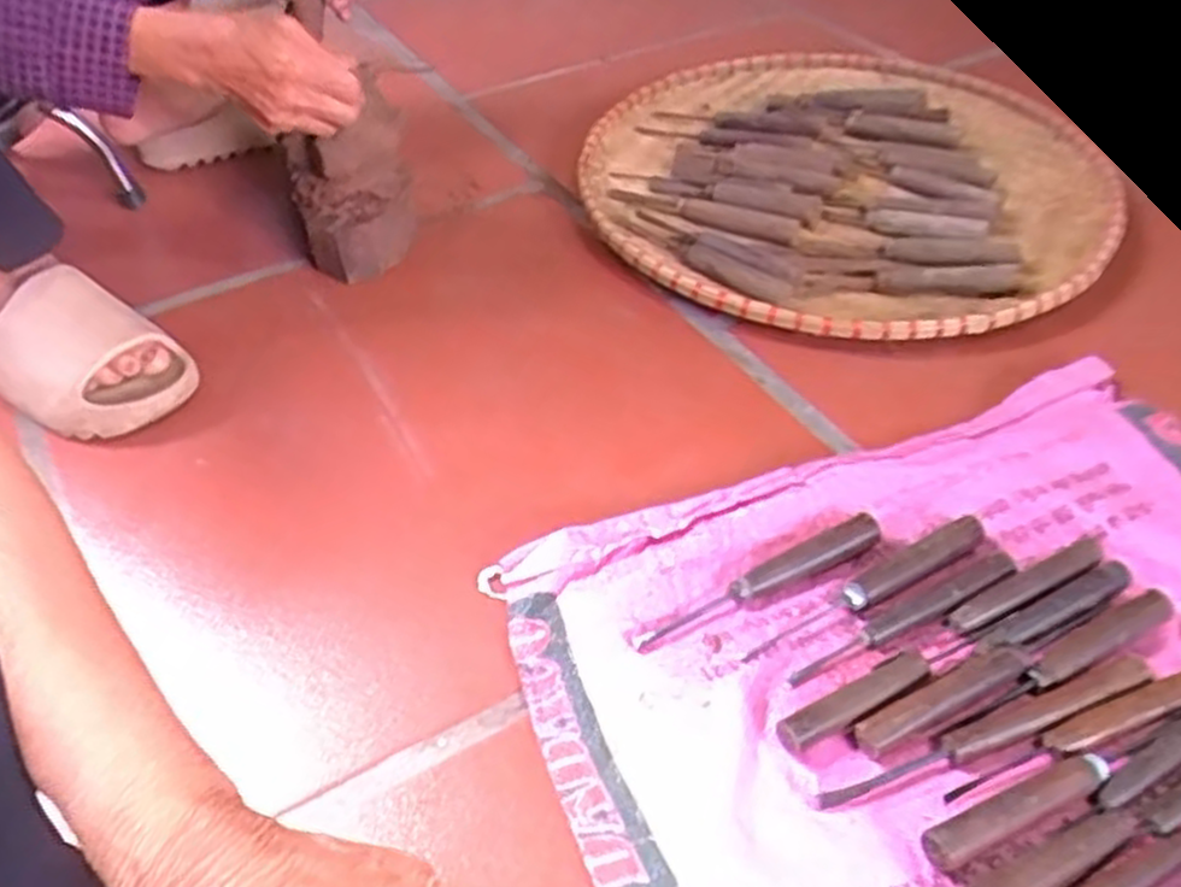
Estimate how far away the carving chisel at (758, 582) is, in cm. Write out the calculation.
Edges: (638, 645), (881, 531)
Real size ≈ 16.8 cm
Size in pixels = sqrt((881 - 638)^2 + (645 - 531)^2) = 268 px
Focal length ≈ 950 px
Depth = focal length * real size / size in pixels = 950 * 16.8 / 268 = 59.6 cm
